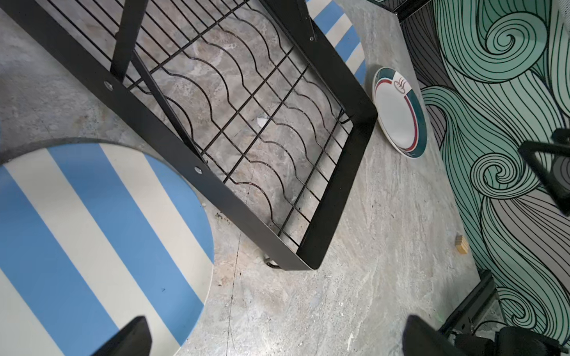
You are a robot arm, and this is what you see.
The offset in depth of point <322, 98> relative to point <235, 53> is 3.9 inches.
The offset in depth of point <336, 186> relative to point <129, 137> is 4.0 inches.
The offset in depth of point <369, 84> relative to point <41, 69> is 13.6 inches.
